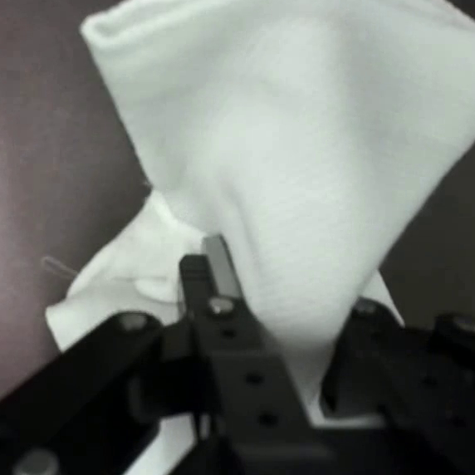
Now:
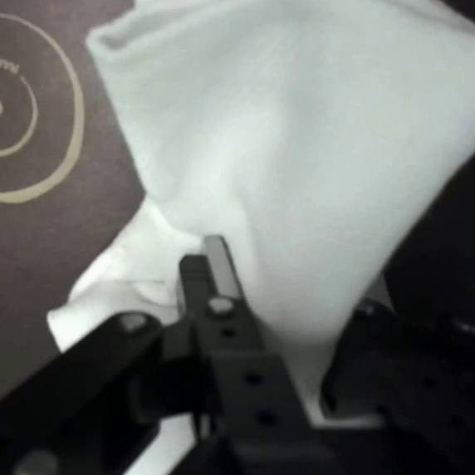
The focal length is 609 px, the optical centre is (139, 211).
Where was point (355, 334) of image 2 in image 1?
on the gripper
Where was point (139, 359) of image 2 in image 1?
on the gripper
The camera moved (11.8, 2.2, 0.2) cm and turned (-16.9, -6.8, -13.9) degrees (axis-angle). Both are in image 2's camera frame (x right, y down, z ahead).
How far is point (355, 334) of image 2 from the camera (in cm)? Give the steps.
Same point in image 1: it moves with the camera, so can't triangulate
Depth ≈ 12.3 cm
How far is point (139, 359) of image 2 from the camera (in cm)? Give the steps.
Same point in image 1: it moves with the camera, so can't triangulate
Depth ≈ 11.0 cm
